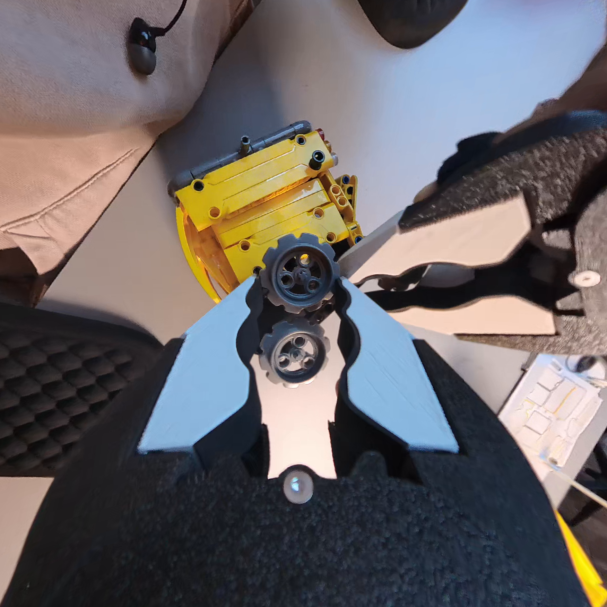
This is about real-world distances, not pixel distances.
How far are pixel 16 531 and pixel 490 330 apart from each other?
1.253 feet

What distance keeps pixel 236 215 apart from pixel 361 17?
9.80 inches

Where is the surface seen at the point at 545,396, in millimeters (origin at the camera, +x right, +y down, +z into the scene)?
(339, 131, 394)

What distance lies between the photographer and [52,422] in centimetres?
20.9

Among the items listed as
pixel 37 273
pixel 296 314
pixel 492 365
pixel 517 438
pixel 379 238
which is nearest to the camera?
pixel 379 238

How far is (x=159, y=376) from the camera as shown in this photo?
0.256 feet

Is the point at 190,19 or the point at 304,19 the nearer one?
the point at 190,19

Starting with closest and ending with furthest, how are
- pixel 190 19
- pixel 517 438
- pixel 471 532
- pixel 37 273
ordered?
pixel 471 532
pixel 190 19
pixel 37 273
pixel 517 438

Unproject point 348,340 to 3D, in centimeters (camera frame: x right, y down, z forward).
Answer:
(1.6, 1.4, 10.3)

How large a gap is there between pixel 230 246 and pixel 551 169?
0.133 meters

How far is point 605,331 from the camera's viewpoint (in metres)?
0.103

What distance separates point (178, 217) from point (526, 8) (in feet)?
1.444

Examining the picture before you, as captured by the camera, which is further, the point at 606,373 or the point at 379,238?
the point at 606,373

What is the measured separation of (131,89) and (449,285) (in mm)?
221

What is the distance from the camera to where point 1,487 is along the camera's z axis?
0.220 meters

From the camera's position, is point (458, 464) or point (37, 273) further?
point (37, 273)

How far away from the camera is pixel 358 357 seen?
0.282 feet

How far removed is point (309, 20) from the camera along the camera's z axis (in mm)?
242

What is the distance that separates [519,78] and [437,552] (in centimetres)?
45.9

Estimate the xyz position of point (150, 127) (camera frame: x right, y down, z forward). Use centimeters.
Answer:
(-11.5, -13.1, 20.9)

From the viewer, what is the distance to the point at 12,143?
0.548 ft

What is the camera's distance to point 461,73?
0.969 ft

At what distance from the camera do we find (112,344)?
8.48 inches
